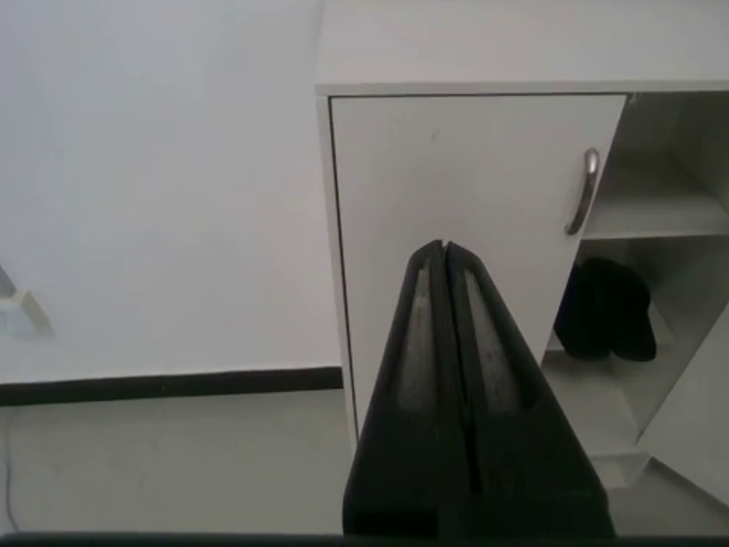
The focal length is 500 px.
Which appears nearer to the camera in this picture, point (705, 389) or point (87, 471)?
point (705, 389)

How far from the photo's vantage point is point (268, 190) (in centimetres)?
85.0

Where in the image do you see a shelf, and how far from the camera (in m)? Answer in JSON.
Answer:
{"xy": [655, 213], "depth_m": 0.657}

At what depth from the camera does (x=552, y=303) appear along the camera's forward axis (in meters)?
0.614

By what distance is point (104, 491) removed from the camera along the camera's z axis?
1.054m

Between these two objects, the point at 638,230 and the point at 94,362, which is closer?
the point at 638,230

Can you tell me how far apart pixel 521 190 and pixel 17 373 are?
114.4cm

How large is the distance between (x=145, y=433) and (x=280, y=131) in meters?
0.759

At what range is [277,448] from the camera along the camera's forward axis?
3.609 feet

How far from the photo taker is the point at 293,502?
102.3 cm

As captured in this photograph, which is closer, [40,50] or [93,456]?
[40,50]

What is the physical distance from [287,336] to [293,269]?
0.192m

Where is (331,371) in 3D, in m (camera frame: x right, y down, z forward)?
(-0.072, 0.225, 1.157)

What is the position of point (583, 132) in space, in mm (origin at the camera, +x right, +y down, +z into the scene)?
(210, -134, 462)

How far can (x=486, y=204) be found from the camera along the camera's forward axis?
0.509m

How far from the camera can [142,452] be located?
1.109 meters

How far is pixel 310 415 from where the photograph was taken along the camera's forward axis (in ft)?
3.773

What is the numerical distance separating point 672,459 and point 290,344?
2.562 feet
